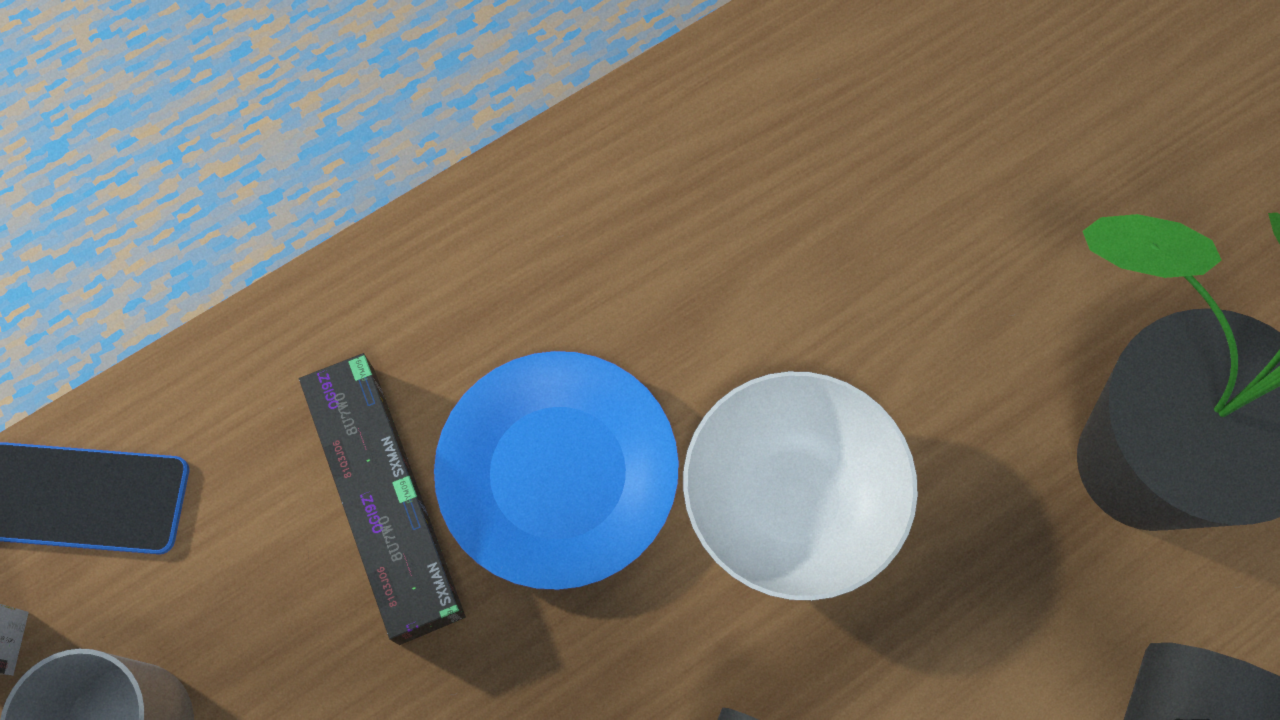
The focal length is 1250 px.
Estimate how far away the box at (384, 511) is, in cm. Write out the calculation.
Actual span ≈ 20.6 cm
Edges: (331, 366), (429, 632)
Span in pixels = sqrt((429 - 331)^2 + (632 - 366)^2) = 283 px
Distance from the camera = focal length * actual span / span in pixels = 1250 * 20.6 / 283 = 91.0 cm
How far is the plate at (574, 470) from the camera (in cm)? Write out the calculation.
Actual span ≈ 17.6 cm
Edges: (434, 470), (677, 470)
Span in pixels = 677 - 434 = 243 px
Distance from the camera = focal length * actual span / span in pixels = 1250 * 17.6 / 243 = 90.5 cm
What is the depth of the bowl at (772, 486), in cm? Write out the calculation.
Actual span ≈ 16.2 cm
Edges: (683, 486), (916, 486)
Span in pixels = 916 - 683 = 233 px
Distance from the camera = focal length * actual span / span in pixels = 1250 * 16.2 / 233 = 86.9 cm
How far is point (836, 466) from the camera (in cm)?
91.7
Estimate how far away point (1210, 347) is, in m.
0.81
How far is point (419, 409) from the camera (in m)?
0.94
